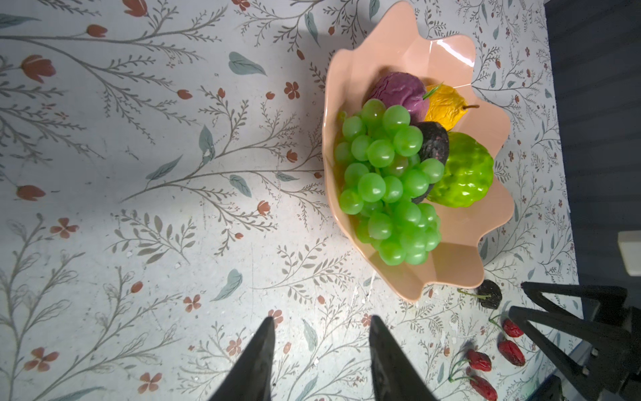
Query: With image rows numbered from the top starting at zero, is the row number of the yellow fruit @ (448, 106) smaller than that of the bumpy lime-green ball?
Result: yes
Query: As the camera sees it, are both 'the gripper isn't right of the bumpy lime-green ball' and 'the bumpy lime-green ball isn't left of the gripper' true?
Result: yes
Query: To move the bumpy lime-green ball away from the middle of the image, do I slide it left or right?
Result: right
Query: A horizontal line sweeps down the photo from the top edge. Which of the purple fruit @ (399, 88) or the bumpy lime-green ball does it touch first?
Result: the purple fruit
